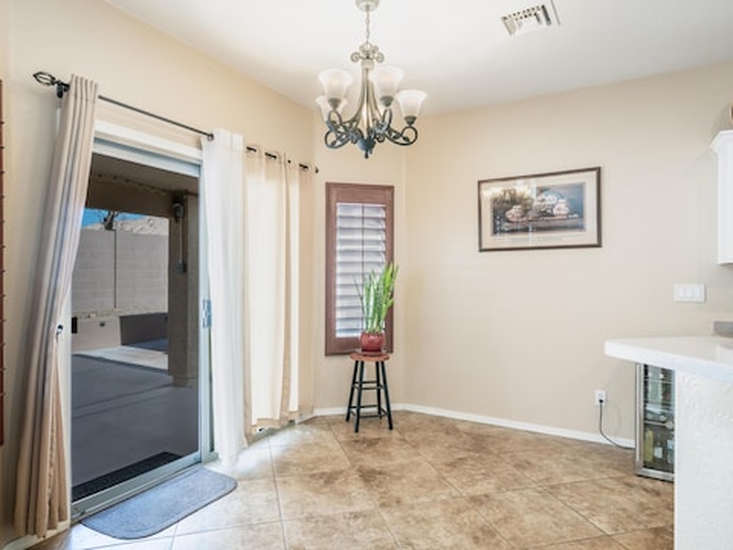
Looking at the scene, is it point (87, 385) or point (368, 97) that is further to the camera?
point (87, 385)

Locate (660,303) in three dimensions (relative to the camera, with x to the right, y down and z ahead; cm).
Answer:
(215, 21, 308)

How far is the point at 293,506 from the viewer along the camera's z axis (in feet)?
7.85

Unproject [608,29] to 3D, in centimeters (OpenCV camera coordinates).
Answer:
(144, -146, 252)

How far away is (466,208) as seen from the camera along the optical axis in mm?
3787

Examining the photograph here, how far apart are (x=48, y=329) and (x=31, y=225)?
494mm

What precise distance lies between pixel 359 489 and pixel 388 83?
2247 mm

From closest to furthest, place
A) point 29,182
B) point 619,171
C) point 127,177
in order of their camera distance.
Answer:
point 29,182
point 127,177
point 619,171

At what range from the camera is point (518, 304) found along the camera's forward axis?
3.56 metres

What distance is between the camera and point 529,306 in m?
3.52

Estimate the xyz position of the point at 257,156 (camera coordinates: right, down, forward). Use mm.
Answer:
(-794, -867, 3175)

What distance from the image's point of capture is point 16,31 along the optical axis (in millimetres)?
2019

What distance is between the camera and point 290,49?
2816mm

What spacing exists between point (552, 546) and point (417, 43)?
2.89m

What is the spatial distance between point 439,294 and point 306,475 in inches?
75.0

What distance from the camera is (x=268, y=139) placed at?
3387 mm

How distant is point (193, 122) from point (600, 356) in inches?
132

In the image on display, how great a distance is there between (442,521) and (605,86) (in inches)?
128

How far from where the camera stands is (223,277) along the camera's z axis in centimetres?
283

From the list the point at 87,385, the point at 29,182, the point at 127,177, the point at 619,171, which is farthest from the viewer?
the point at 87,385

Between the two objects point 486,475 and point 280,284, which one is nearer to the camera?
point 486,475

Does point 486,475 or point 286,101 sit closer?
point 486,475

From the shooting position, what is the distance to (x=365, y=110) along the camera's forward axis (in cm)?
226
